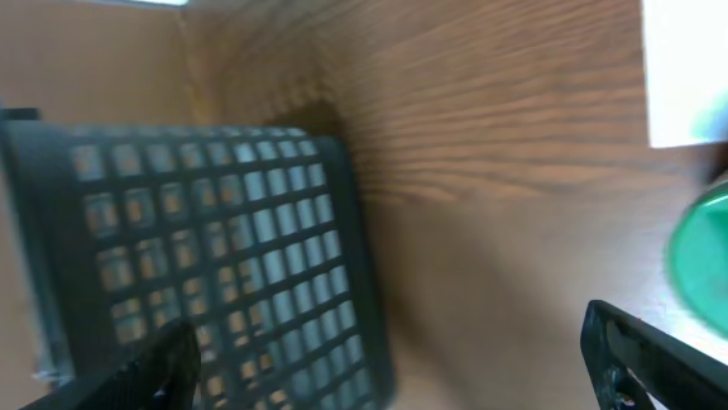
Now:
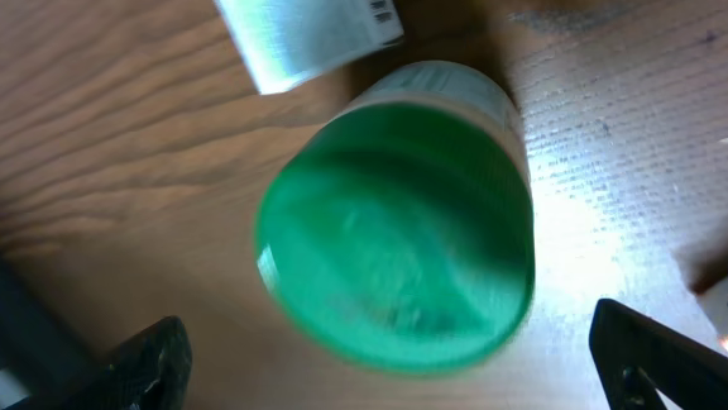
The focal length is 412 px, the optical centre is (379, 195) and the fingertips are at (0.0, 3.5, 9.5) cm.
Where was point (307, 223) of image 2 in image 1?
[726, 227]
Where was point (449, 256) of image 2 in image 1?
out of view
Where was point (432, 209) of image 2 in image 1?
out of view
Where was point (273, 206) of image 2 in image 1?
[700, 211]
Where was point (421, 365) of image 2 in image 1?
out of view
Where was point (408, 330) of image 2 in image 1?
out of view
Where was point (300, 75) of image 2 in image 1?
[701, 140]
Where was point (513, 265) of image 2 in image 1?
out of view
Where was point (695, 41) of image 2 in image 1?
out of view
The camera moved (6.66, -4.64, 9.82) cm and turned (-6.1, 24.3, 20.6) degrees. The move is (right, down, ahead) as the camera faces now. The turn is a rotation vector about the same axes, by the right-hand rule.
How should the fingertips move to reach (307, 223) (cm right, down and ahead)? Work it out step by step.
Same point in image 1: (726, 227)
Lens distortion: small
Corrected for the turn = (726, 227) rotated by (6.1, -24.3, -20.6) degrees = (485, 109)
Parallax in x = 485 - 307 = 178 px
Pixels from centre = 485 - 379 = 106 px
Depth = (focal length * move right - pixels from centre * move ahead) / parallax = (412 * 6.66 - 106 * 9.82) / 178 = (2743.92 - 1040.92) / 178 = 1703 / 178 = 9.6 cm
Right of the camera = (x - centre x) * depth / focal length = (307 - 379) * 9.6 / 412 = -1.7 cm
Down from the camera = (y - centre y) * depth / focal length = (223 - 195) * 9.6 / 412 = 0.7 cm
Offset = (right, down, depth) - fingertips = (-1.7, 0.7, 9.6) - (0.0, 3.5, 9.5) = (-1.7, -2.8, 0.1) cm
Would closing now pinch that exact spot? no
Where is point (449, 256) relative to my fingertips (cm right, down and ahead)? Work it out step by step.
Same point in image 1: out of view, so can't triangulate
Estimated depth ~ 8.6 cm
Right of the camera = (x - centre x) * depth / focal length = (449 - 379) * 8.6 / 412 = 1.5 cm
Down from the camera = (y - centre y) * depth / focal length = (256 - 195) * 8.6 / 412 = 1.3 cm
Offset = (right, down, depth) - fingertips = (1.5, 1.3, 8.6) - (0.0, 3.5, 9.5) = (1.5, -2.2, -0.9) cm
Would closing now pinch that exact spot? no
